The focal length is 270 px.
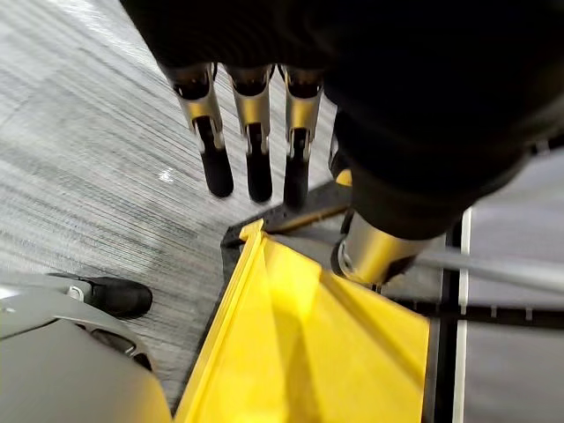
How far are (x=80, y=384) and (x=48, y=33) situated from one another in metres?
0.745

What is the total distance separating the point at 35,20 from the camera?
20.19 inches

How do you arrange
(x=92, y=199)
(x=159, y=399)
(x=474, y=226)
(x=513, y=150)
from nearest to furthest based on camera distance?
(x=513, y=150), (x=159, y=399), (x=92, y=199), (x=474, y=226)

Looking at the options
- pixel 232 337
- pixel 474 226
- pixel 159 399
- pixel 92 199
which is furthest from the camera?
pixel 474 226

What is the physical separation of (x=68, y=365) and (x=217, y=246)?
52.6 centimetres

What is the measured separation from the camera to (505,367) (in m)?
0.662

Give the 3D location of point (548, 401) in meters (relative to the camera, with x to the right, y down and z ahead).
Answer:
(0.561, 0.397, 0.559)

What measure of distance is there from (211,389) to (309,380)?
0.481 feet

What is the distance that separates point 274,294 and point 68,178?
0.440 meters

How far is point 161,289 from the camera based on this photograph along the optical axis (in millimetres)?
527

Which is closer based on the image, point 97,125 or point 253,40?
point 253,40

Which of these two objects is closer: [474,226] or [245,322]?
[245,322]

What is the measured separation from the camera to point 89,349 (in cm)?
11.0

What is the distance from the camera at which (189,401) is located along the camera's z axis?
33.0 cm

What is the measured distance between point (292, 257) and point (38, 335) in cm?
37.3

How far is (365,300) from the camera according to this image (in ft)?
1.614

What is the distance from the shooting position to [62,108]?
506 millimetres

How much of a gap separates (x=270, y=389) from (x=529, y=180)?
928 mm

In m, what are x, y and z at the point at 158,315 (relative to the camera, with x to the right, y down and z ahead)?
(-0.260, 0.190, 0.518)

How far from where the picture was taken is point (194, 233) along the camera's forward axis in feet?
1.905

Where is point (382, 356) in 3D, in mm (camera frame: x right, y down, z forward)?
(168, 250, 481)

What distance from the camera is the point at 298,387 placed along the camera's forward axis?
38.6 centimetres

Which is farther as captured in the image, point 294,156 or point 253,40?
point 294,156
